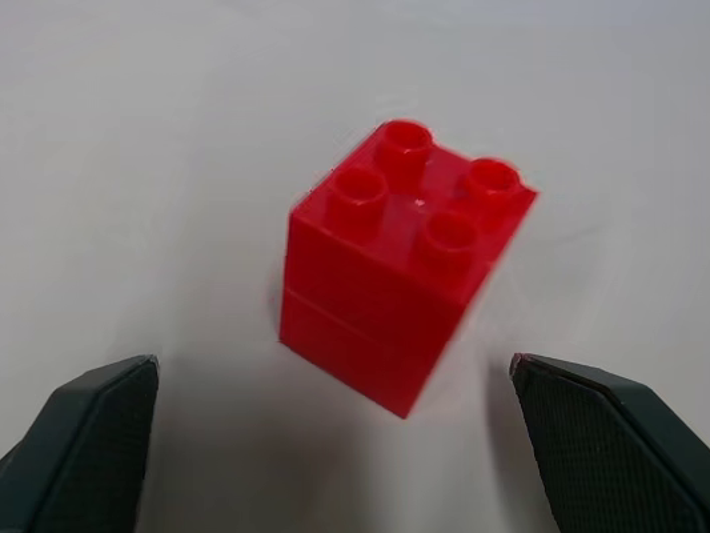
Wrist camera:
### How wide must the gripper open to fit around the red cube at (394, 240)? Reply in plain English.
The red cube at (394, 240) measures 30 mm across.

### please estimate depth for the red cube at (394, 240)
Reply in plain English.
The camera is separated from the red cube at (394, 240) by 79 mm.

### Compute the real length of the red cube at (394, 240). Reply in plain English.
The estimated length of the red cube at (394, 240) is 46 mm.

